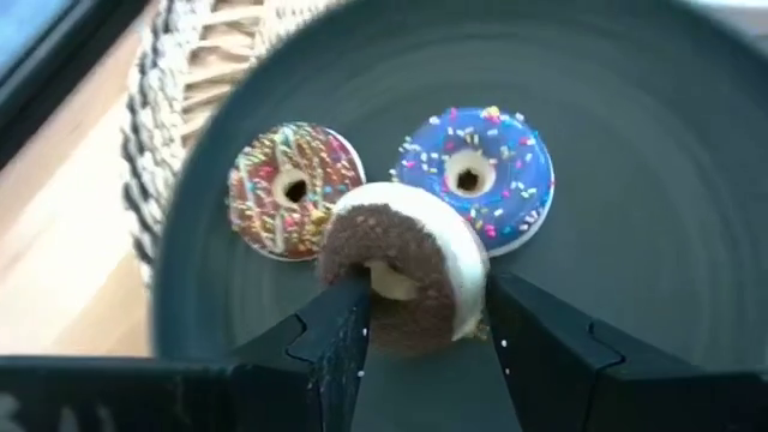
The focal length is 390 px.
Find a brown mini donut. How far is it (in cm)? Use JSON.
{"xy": [402, 279], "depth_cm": 10.0}
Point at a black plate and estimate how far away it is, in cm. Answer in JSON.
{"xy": [624, 240], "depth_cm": 12.1}
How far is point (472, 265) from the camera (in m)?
0.10
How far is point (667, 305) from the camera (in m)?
0.11
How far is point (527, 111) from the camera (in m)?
0.14
